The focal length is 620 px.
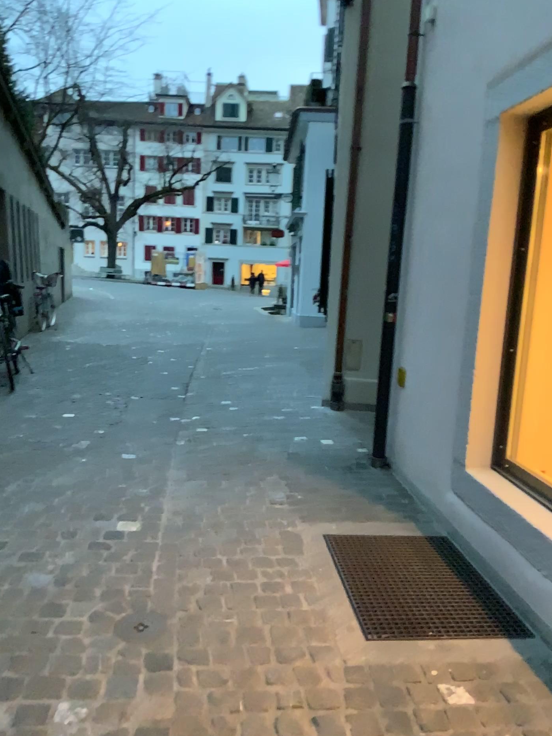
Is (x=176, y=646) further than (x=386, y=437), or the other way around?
(x=386, y=437)

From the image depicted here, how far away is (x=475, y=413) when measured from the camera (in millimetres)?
3146

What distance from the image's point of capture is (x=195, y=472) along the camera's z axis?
4.00m

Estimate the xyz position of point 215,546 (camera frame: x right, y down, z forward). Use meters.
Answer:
(-0.29, 0.85, 2.96)

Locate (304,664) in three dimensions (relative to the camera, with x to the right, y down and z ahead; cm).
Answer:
(9, 99, 210)

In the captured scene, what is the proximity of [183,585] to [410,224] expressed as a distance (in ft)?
9.14

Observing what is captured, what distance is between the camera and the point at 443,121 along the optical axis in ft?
12.1

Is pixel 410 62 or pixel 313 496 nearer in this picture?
pixel 313 496

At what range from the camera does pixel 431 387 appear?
3595 millimetres

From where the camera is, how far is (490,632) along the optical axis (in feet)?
7.71

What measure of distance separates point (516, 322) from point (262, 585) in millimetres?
1678

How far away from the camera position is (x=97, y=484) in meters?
3.64

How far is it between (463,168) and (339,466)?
82.0 inches

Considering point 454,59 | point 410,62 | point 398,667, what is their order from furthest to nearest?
point 410,62 > point 454,59 > point 398,667

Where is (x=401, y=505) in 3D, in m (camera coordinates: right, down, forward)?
(0.74, 0.80, 3.66)

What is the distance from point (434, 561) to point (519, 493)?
1.80 ft

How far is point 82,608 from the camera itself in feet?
7.64

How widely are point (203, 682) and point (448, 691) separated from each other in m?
0.78

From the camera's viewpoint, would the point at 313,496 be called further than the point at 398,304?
No

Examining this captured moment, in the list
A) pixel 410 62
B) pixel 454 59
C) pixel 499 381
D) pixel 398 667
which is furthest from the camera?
pixel 410 62

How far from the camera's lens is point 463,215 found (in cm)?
323

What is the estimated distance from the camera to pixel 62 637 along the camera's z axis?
2.13 meters

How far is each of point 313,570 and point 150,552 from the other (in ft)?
2.43
